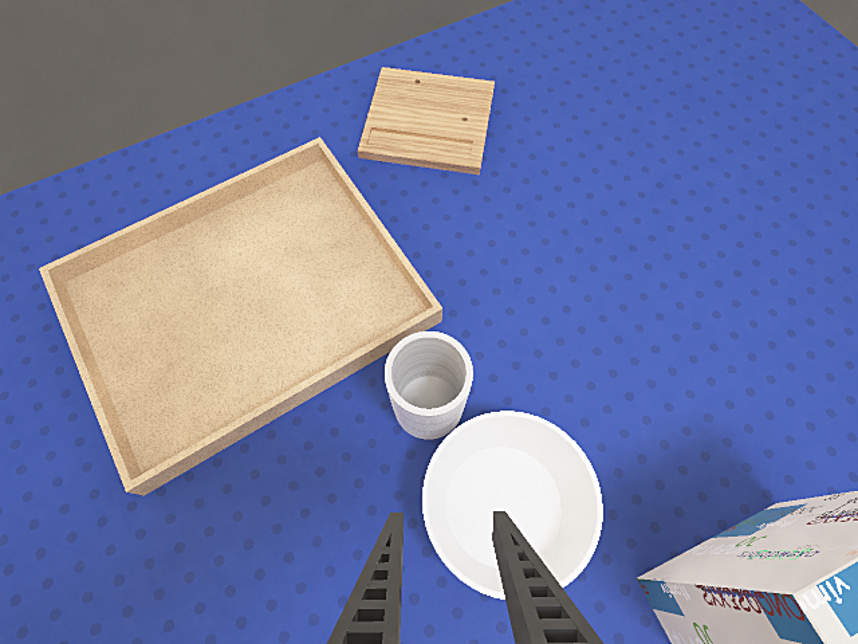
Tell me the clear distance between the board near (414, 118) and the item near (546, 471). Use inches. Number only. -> 9
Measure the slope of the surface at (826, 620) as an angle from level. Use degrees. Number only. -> 0
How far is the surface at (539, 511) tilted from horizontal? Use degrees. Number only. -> 0
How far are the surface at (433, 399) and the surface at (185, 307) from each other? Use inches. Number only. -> 8
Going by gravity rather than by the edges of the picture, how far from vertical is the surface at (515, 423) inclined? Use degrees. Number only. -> 14
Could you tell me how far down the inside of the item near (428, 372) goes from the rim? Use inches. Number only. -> 3
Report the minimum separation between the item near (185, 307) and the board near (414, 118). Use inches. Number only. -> 1
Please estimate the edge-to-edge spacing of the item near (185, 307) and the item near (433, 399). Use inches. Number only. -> 1
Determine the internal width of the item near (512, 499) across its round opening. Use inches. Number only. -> 4
